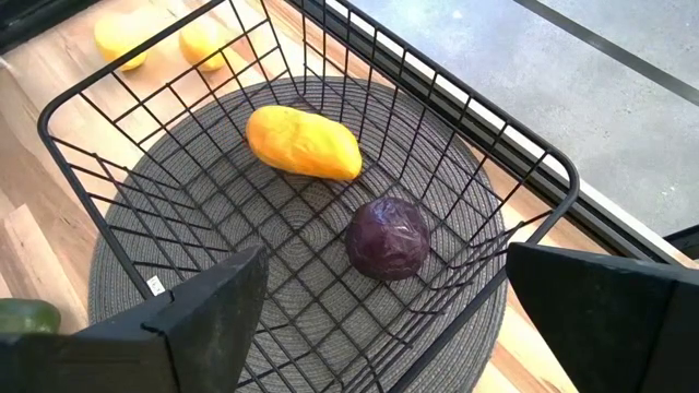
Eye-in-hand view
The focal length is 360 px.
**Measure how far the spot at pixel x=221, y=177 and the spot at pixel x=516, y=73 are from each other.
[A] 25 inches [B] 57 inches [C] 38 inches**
B

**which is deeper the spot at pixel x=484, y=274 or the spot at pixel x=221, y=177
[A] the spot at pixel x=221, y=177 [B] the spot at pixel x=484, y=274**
A

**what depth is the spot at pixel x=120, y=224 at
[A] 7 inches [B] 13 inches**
B

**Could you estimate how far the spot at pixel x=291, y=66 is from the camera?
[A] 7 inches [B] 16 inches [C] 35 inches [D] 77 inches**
B

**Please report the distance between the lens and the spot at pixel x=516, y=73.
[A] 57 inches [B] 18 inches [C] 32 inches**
A

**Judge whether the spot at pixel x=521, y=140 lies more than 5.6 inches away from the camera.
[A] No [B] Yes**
B

